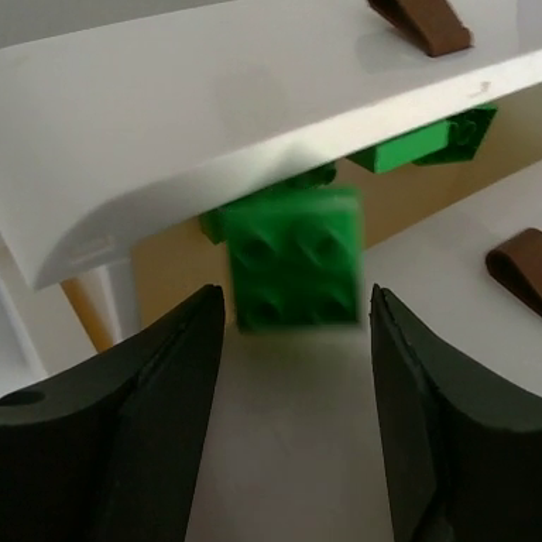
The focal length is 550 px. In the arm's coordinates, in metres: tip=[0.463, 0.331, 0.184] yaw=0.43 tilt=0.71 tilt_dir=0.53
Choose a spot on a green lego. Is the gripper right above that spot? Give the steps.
Green lego: at (295, 259)
Spot straight below the gripper: (293, 281)
Offset right in the image ≈ 0.000 m
Offset up in the image ≈ 0.012 m
Image right, in the arm's axes = (cos(yaw), sin(yaw)) = (cos(0.43), sin(0.43)) = (0.909, 0.417)
Image up, in the arm's axes = (-sin(yaw), cos(yaw)) = (-0.417, 0.909)
Move = offset right × image right + offset up × image up = 0.000 × (0.909, 0.417) + 0.012 × (-0.417, 0.909) = (-0.005, 0.011) m
Target = tip + move = (0.463, 0.331) + (-0.005, 0.011) = (0.458, 0.342) m
Length of the move = √((-0.005)² + 0.011²) = 0.012 m
Lined up (within 0.02 m)? 0.012 < 0.02, so yes
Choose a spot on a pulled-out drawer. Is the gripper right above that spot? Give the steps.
Pulled-out drawer: at (219, 85)
Spot straight below the gripper: (293, 281)
Offset right in the image ≈ 0.009 m (measured in the arm's xy plane; from this camera angle, the point appears left of the landing spot)
Offset up in the image ≈ 0.038 m
Image right, in the arm's axes = (cos(yaw), sin(yaw)) = (cos(0.43), sin(0.43)) = (0.909, 0.417)
Image up, in the arm's axes = (-sin(yaw), cos(yaw)) = (-0.417, 0.909)
Move = offset right × image right + offset up × image up = 0.009 × (0.909, 0.417) + 0.038 × (-0.417, 0.909) = (-0.008, 0.038) m
Target = tip + move = (0.463, 0.331) + (-0.008, 0.038) = (0.455, 0.369) m
Length of the move = √((-0.008)² + 0.038²) = 0.039 m
Lined up (within 0.02 m)? 0.039 ≥ 0.02, so no
